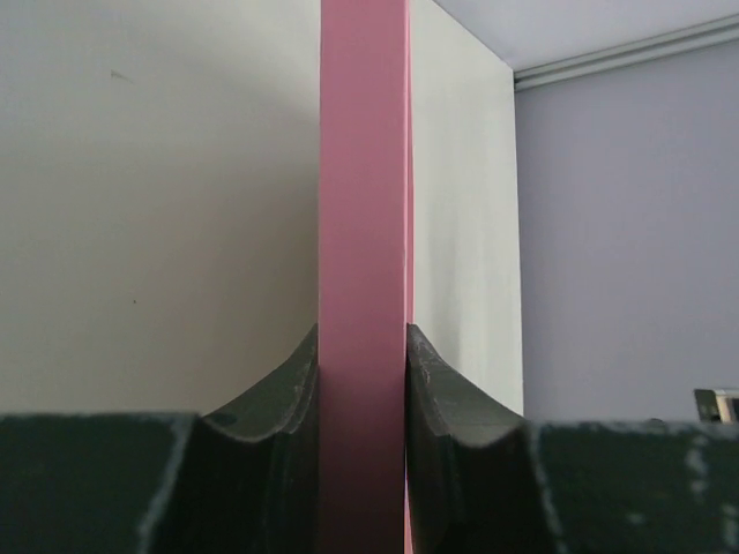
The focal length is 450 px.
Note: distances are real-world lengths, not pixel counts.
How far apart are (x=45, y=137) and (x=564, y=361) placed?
82.9 centimetres

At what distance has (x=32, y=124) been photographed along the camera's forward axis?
0.635 feet

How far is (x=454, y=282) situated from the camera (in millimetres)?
547

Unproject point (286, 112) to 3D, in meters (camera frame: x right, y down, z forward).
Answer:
(-0.061, -0.118, 0.316)

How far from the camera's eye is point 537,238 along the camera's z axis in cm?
82.6

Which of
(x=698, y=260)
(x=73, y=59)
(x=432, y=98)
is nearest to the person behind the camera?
(x=73, y=59)

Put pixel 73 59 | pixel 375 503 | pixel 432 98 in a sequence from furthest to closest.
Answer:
pixel 432 98
pixel 73 59
pixel 375 503

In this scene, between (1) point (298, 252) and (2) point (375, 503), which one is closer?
(2) point (375, 503)

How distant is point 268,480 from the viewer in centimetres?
5.5

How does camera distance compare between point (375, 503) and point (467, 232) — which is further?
point (467, 232)

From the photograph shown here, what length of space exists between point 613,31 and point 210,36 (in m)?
0.643

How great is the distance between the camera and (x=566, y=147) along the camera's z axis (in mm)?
783

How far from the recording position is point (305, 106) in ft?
1.088

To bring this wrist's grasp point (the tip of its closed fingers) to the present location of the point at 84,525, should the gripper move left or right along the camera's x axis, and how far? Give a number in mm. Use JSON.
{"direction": "left", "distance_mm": 17}

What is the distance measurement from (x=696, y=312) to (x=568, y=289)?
0.194 metres

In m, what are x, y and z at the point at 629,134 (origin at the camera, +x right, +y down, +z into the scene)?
(0.418, -0.239, 0.729)

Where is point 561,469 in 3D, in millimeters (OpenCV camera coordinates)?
(14, 14, 33)

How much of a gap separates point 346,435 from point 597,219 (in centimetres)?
78.7

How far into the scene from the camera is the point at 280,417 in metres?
0.076

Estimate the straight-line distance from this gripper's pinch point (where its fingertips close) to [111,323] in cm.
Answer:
14.7

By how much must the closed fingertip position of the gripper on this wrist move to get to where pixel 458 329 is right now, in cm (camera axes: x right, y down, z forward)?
(10.8, 4.3, 40.9)

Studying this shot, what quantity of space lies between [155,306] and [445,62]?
1.427 feet

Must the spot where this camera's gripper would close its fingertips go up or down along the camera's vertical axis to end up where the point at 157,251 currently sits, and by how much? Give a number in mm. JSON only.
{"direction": "up", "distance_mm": 34}

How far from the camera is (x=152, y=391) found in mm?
239

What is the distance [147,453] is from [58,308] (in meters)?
0.212

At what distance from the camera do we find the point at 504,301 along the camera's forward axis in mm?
698
